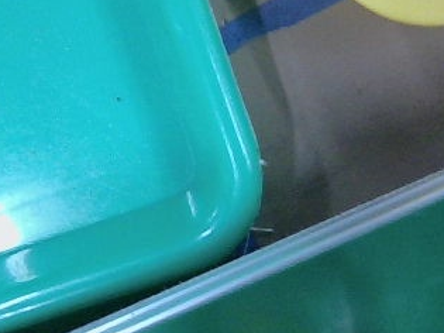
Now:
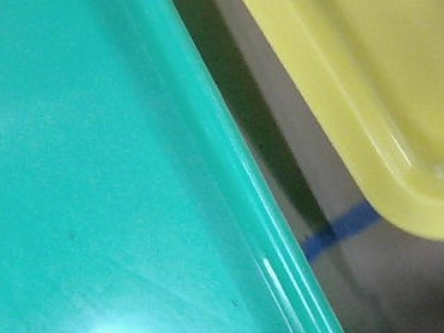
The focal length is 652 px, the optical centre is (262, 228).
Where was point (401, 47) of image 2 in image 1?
out of view
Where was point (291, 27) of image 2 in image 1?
out of view
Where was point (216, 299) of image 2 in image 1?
[96, 91]
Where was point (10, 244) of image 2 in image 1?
out of view
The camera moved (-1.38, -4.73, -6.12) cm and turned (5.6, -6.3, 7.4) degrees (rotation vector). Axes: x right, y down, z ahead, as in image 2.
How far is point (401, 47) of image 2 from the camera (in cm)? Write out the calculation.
Same point in image 1: out of view, so can't triangulate
Depth by eye ≈ 25.3 cm
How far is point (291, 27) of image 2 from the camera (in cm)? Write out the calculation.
Same point in image 1: out of view, so can't triangulate
Depth by eye ≈ 23.0 cm
